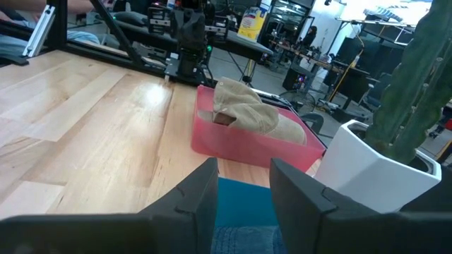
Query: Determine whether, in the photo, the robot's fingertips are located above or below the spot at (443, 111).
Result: below
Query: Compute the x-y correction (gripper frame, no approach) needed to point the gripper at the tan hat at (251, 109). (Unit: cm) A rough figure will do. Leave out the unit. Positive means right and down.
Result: (4, 6)
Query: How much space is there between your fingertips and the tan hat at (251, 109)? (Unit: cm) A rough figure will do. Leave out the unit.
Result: 31
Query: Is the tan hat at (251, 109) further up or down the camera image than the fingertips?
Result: up
